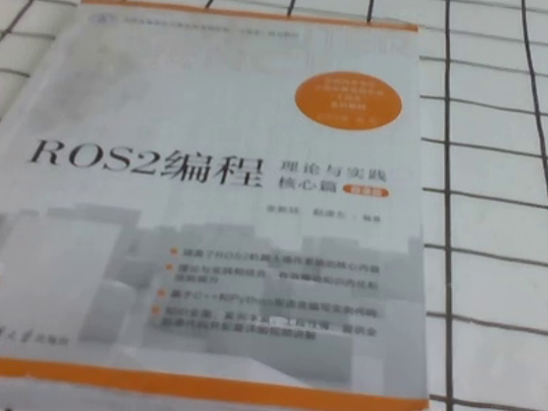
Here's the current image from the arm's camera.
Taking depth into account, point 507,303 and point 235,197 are 11.8 cm apart.
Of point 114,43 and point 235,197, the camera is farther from point 114,43.
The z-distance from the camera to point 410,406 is 27.1 cm.
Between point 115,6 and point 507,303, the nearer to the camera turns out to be point 507,303.
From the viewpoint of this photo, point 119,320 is 29.4 cm away.
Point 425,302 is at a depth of 30.6 cm.
